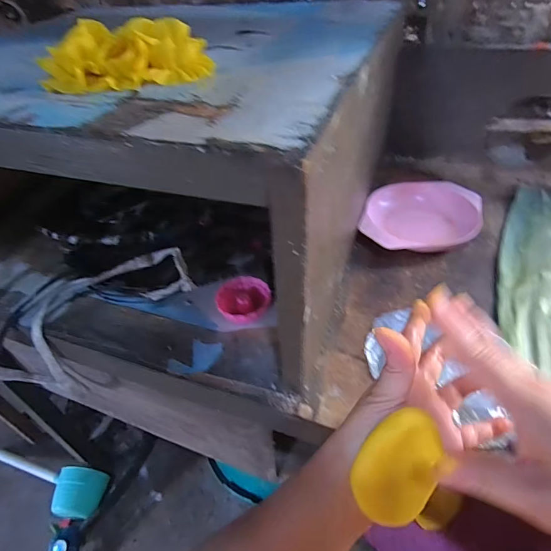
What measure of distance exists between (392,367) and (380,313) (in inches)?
8.05

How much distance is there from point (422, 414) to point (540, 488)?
59 mm

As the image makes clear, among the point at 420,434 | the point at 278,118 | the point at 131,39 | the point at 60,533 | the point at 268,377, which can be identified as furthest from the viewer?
the point at 60,533

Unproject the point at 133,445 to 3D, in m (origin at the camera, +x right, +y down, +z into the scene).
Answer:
(-0.409, 0.488, 1.061)

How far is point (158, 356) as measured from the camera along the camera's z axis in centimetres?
39.2

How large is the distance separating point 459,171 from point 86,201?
0.62m

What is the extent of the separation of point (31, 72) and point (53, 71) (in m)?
0.08

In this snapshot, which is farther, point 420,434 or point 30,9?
point 30,9

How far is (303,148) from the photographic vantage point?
0.655 ft

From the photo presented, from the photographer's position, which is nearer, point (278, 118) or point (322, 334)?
point (278, 118)

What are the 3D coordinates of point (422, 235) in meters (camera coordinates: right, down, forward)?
(0.195, -0.053, 0.489)

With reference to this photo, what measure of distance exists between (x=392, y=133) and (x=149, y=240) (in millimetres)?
462

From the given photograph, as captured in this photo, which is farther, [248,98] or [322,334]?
[322,334]

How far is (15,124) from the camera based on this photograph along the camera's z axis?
9.67 inches

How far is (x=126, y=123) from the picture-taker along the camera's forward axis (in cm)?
23.5

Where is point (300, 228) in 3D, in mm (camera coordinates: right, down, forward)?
(15, -28, 220)

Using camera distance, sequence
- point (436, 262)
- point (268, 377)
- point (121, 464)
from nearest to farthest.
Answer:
point (268, 377) → point (436, 262) → point (121, 464)

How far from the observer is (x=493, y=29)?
2.218 ft

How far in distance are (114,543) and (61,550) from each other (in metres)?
0.11

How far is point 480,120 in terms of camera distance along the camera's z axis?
2.121ft

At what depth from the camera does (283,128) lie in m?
0.22

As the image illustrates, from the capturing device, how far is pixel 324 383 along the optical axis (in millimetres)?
358

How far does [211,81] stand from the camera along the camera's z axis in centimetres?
30.1
